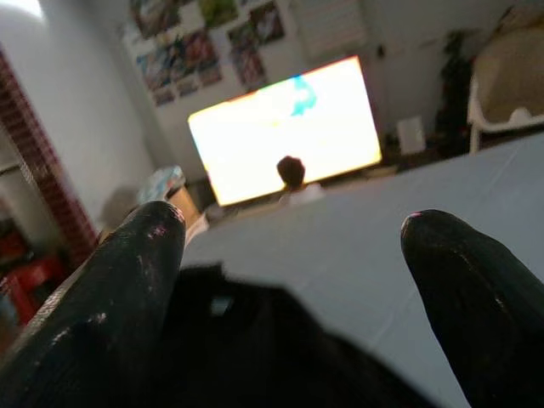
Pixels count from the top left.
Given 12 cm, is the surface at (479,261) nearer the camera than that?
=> Yes
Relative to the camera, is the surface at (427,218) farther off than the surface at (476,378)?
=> Yes
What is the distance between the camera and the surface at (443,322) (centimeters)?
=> 8.0
